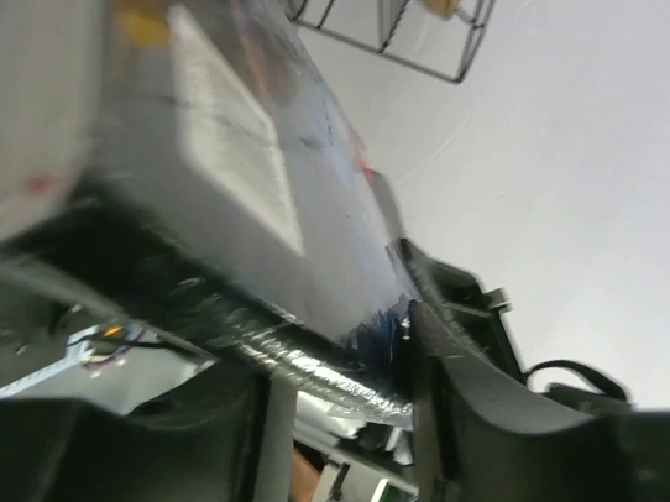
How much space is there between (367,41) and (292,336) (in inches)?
28.73

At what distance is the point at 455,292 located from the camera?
10.46 inches

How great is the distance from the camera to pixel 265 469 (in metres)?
0.090

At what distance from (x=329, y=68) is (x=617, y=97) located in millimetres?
426

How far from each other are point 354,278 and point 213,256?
0.060m

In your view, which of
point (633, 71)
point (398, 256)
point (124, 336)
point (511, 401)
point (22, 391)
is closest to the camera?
point (511, 401)

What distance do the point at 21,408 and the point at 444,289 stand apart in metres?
0.233

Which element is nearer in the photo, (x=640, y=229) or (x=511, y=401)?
(x=511, y=401)

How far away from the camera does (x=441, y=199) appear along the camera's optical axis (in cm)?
74.5

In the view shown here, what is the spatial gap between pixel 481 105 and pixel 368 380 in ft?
2.237

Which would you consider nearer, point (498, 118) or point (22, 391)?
point (22, 391)

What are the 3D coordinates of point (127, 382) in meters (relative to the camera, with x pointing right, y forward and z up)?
(-0.268, 0.636, -0.171)

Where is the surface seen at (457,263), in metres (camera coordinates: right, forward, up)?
(0.193, 0.752, -0.021)

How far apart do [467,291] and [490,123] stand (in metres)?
0.518

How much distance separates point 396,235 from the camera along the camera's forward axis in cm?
22.3

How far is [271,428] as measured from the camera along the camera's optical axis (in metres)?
0.097

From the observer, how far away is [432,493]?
9.3 cm

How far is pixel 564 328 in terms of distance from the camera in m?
0.737

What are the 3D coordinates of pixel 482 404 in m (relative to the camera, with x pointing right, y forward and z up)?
(0.023, 0.073, -0.024)

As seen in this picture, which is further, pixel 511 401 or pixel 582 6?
pixel 582 6

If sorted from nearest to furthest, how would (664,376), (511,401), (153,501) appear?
(153,501) < (511,401) < (664,376)

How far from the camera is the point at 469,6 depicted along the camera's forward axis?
2.297 feet

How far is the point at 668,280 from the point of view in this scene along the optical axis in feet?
2.279
